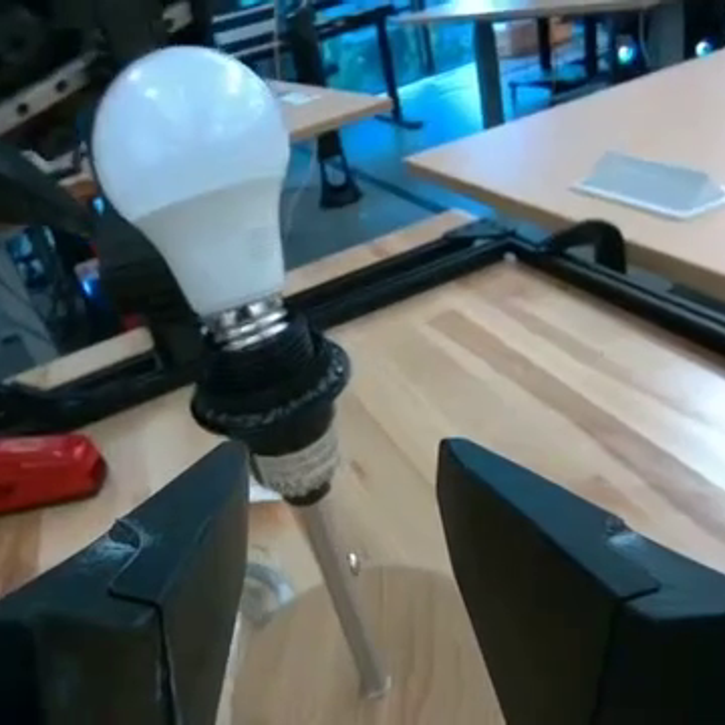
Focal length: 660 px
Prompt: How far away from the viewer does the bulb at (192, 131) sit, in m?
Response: The camera is 0.171 meters from the bulb at (192, 131).

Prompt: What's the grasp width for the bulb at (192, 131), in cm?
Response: Around 5.2 centimeters, I'd say.

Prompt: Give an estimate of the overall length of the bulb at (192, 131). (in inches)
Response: around 2.9 inches

